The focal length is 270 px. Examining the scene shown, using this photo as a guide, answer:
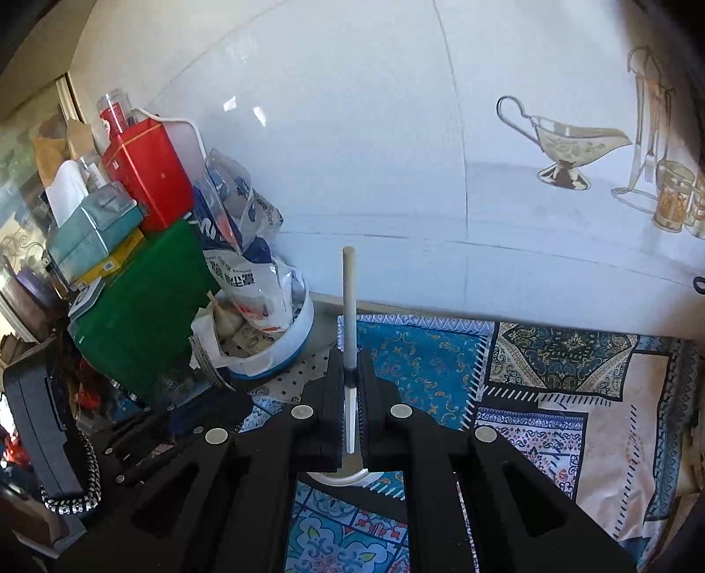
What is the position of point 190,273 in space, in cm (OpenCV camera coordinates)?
(-25.9, -3.0, 40.2)

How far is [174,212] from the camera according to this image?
37.5cm

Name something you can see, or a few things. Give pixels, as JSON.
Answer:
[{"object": "thin white stick", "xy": [348, 308]}]

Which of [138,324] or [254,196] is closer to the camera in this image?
[254,196]

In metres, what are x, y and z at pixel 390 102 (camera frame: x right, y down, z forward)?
(0.040, -0.167, 0.196)

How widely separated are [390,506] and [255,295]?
12.07 inches

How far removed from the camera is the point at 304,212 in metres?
0.34

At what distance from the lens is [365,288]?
0.40 metres

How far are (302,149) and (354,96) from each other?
0.295ft

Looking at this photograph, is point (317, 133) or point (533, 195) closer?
point (533, 195)

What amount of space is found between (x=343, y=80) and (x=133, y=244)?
426 mm

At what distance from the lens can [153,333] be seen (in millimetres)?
355

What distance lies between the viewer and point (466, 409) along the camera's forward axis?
30.4 cm

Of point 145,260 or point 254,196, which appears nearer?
point 254,196

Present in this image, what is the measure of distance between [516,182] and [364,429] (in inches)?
9.40

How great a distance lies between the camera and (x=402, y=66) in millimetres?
165

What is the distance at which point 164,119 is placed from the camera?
11.42 inches

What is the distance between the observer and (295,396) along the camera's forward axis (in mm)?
363
